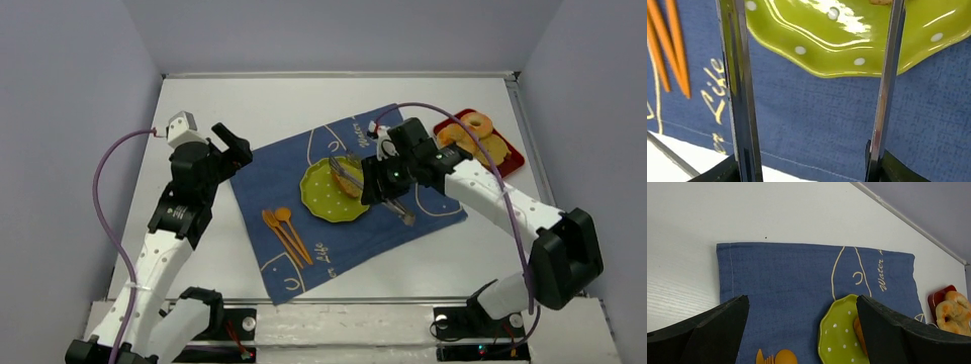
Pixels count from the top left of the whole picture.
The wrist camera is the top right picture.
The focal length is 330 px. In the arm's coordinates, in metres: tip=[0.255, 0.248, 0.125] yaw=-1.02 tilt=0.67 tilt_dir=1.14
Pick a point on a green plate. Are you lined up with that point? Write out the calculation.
Green plate: pixel (806, 22)
Going straight down, the gripper lands at: (869, 94)
Gap right in the image ≈ -0.044 m
Gap up in the image ≈ 0.048 m
Image right, in the arm's axes = (cos(yaw), sin(yaw)) = (cos(-1.02), sin(-1.02)) = (0.523, -0.852)
Image up, in the arm's axes = (-sin(yaw), cos(yaw)) = (0.852, 0.523)
Move = gap right * image right + gap up * image up = -0.044 * (0.523, -0.852) + 0.048 * (0.852, 0.523) = (0.018, 0.063) m
New position = tip + move = (0.255, 0.248) + (0.018, 0.063) = (0.273, 0.311) m
Length of the move = sqrt(0.018^2 + 0.063^2) = 0.066 m
Lined up (within 0.02 m)? 0.066 >= 0.02, so no
